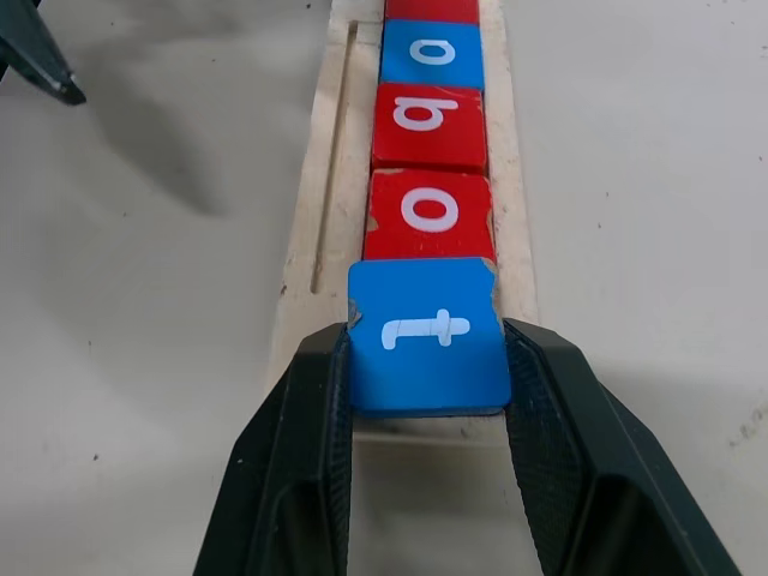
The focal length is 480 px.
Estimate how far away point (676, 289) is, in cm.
11.8
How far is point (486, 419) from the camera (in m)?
0.097
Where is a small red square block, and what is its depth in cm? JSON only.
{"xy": [430, 126], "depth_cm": 13.0}
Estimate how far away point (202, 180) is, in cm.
13.1
